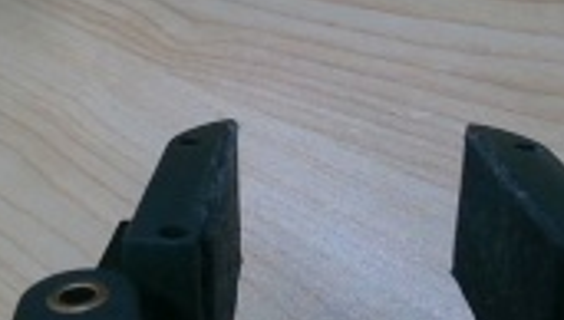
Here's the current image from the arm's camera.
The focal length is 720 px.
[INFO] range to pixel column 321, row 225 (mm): 196
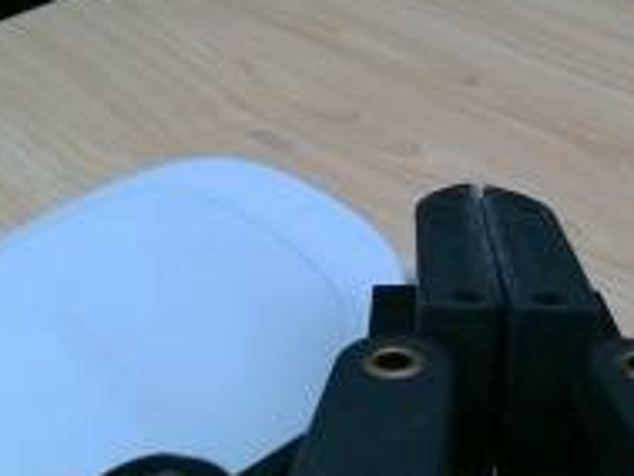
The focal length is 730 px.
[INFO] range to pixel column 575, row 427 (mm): 76
